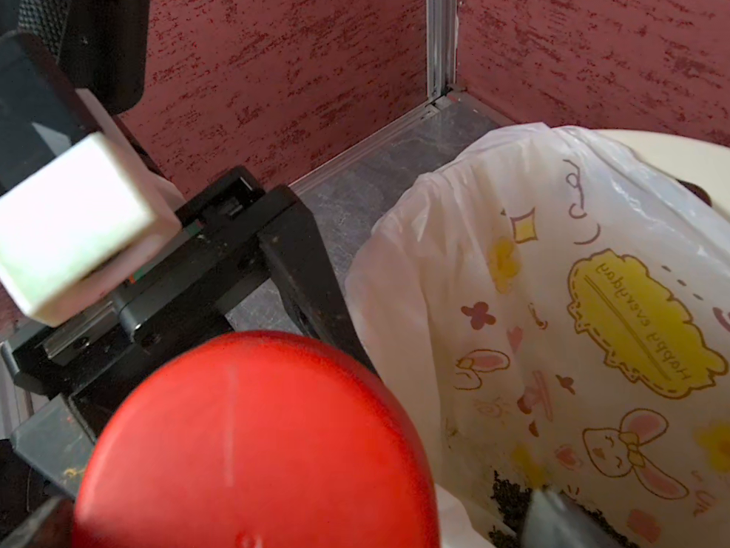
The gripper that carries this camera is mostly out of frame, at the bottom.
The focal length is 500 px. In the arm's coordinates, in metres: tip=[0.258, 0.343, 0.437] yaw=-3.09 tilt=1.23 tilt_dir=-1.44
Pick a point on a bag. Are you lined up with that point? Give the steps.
Bag: pixel (424, 273)
Going straight down, the gripper lands at: (300, 530)
Gap right in the picture ≈ 0.047 m
Gap up in the picture ≈ 0.174 m
Picture right, in the arm's axes = (cos(yaw), sin(yaw)) = (cos(-3.09), sin(-3.09)) = (-0.999, -0.052)
Picture up, in the arm's axes = (-sin(yaw), cos(yaw)) = (0.052, -0.999)
Move = gap right × picture right + gap up × picture up = 0.047 × (-0.999, -0.052) + 0.174 × (0.052, -0.999) = (-0.038, -0.176) m
New position = tip + move = (0.258, 0.343) + (-0.038, -0.176) = (0.220, 0.167) m
Length of the move = √((-0.038)² + (-0.176)²) = 0.180 m
Lined up (within 0.02 m)? 0.180 ≥ 0.02, so no
